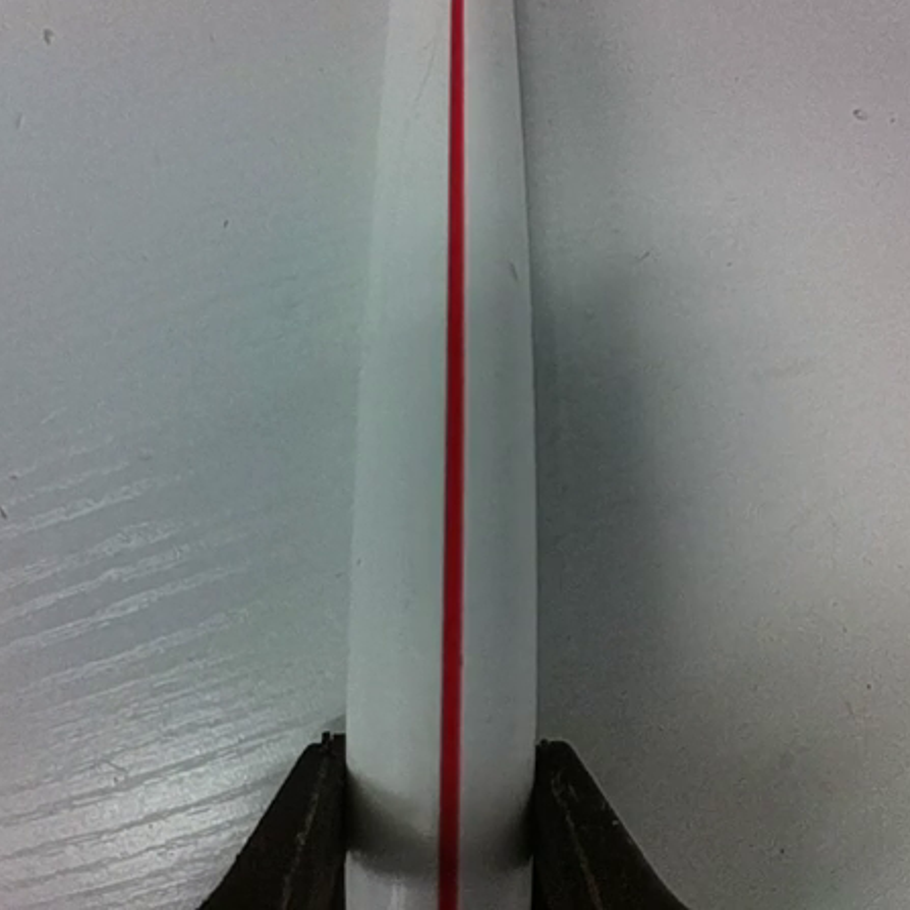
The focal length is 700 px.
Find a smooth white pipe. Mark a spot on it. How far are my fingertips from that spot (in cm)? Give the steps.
Where the fingertips would meet: at (448, 773), depth ≈ 9.4 cm
Smooth white pipe: at (400, 670), depth ≈ 9.4 cm
Forward = object depth − fingertip depth = 9.4 − 9.4 = 0.0 cm
Right of the fingertips ≈ -0.7 cm
Down from the fingertips ≈ -1.7 cm
Distance = √(forward² + right² + down²) = √(0.0² + (-0.7)² + (-1.7)²) = 1.8 cm
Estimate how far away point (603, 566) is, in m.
0.10
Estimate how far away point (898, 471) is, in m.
0.11
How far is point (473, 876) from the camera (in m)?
0.08
